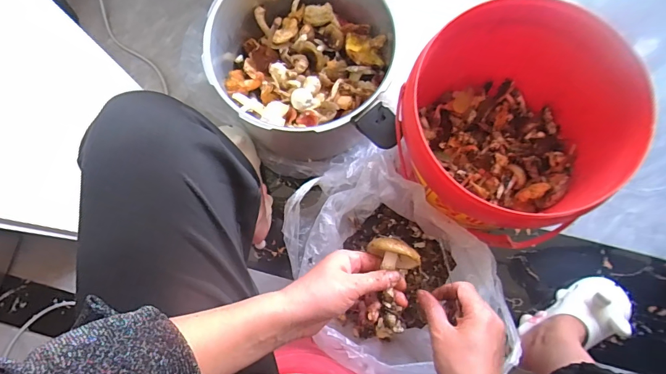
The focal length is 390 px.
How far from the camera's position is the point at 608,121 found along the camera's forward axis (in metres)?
0.587

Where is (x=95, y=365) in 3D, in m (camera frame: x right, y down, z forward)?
(-0.176, 0.132, 0.281)

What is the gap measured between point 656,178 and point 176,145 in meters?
0.901

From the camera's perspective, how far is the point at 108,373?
0.917 ft

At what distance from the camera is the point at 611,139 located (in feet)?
1.903

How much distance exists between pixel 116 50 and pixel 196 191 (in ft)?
2.454

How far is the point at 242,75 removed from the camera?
2.569 feet

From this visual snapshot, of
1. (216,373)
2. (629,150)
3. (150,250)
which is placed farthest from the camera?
(629,150)

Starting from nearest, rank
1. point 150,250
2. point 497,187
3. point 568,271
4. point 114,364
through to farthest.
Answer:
point 114,364 < point 150,250 < point 497,187 < point 568,271

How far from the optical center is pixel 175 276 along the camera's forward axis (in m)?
0.369

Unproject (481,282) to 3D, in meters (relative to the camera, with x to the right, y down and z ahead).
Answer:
(0.217, 0.141, 0.562)

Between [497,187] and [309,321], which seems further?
[497,187]

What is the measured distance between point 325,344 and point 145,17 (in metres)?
0.851

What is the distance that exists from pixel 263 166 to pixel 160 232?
47.1 cm

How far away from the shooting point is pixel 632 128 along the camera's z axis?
1.783ft

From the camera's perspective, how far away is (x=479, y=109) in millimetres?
760

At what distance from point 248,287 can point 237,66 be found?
21.38 inches

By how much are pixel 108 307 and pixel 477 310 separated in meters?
0.345

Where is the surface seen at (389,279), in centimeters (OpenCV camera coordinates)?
(5.7, 9.6, 39.4)

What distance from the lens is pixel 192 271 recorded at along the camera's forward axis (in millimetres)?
375

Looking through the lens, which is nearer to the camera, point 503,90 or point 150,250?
point 150,250

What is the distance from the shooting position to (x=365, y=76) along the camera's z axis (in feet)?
2.617
